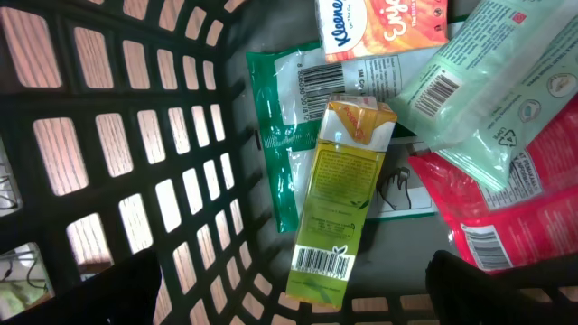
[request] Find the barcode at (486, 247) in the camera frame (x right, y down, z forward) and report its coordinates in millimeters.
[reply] 132, 58, 197
